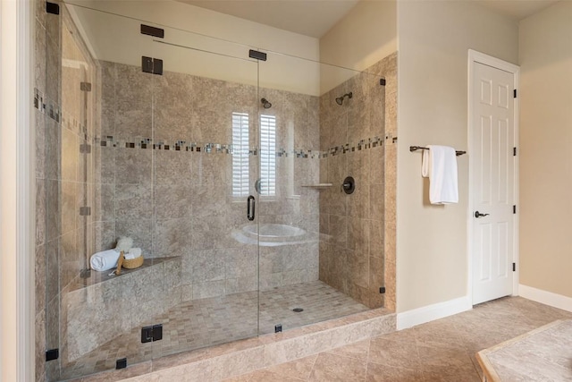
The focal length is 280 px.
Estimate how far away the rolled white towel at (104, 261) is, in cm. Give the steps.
Opposite edges: (89, 263), (119, 256)
Actual span ≈ 22.6 cm
Span in the image = √((119 − 89)² + (263 − 256)²) = 31 px
Distance = focal length × actual span ÷ span in the image = 280 × 22.6 ÷ 31 = 204.1 cm
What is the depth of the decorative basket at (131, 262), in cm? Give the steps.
Opposite edges: (122, 262), (143, 262)
Actual span ≈ 17.2 cm
Span in the image = 143 − 122 = 21 px
Distance = focal length × actual span ÷ span in the image = 280 × 17.2 ÷ 21 = 229.3 cm
